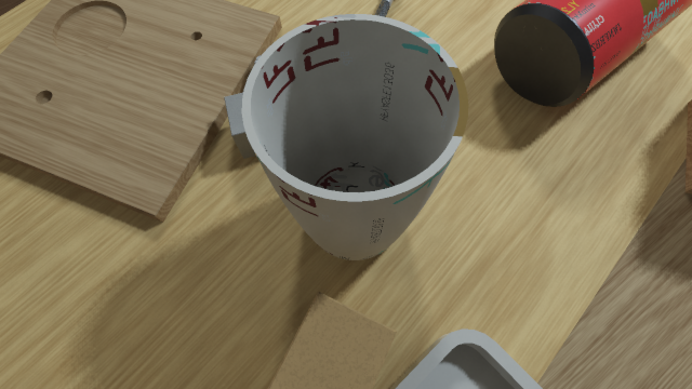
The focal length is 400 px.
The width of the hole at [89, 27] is 5.2 cm.
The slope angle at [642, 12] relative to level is 44°.
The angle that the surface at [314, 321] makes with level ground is 0°.
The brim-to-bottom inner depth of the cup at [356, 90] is 10.6 cm.
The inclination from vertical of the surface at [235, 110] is 90°.
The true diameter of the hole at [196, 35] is 0.8 cm.
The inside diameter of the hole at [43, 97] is 1.1 cm.
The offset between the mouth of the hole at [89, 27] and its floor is 0.4 cm.
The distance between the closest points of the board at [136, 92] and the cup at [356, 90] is 7.3 cm.
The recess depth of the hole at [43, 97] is 0.5 cm.
